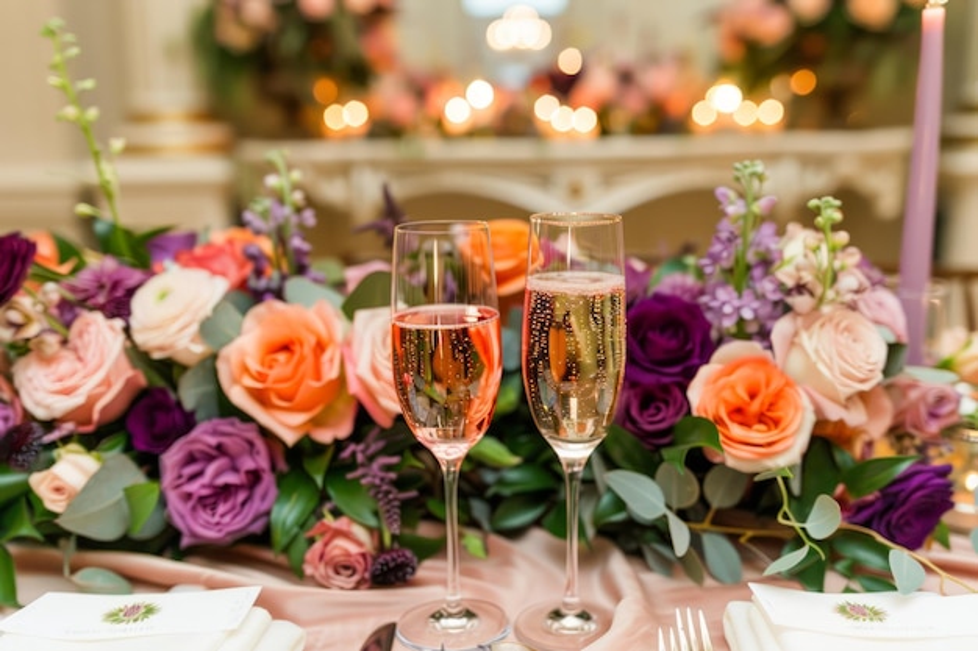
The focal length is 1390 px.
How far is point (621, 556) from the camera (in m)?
0.81
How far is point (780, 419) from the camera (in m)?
0.77
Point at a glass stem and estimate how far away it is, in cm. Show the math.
Location: (572, 536)
Opposite edges: (571, 614), (575, 459)
Apparent span = √((575 − 571)² + (614 − 459)²) = 155 px
True span ≈ 8.4 cm
Distance from the camera = focal length × true span / apparent span = 1390 × 8.4 / 155 = 75.3 cm
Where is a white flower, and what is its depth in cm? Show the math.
Location: (175, 313)
Opposite edges: (150, 356), (200, 269)
Apparent span = √((200 − 150)² + (356 − 269)²) = 100 px
True span ≈ 5.9 cm
Distance from the camera = focal length × true span / apparent span = 1390 × 5.9 / 100 = 82.0 cm
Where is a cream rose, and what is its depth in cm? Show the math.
Location: (80, 375)
Opposite edges: (22, 403), (125, 353)
Apparent span = √((125 − 22)² + (403 − 353)²) = 114 px
True span ≈ 6.7 cm
Distance from the camera = focal length × true span / apparent span = 1390 × 6.7 / 114 = 81.7 cm
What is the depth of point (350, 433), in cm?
81.2
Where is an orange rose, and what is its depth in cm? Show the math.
Location: (291, 372)
Opposite edges: (255, 306), (330, 442)
Apparent span = √((330 − 255)² + (442 − 306)²) = 155 px
True span ≈ 8.8 cm
Distance from the camera = focal length × true span / apparent span = 1390 × 8.8 / 155 = 78.9 cm
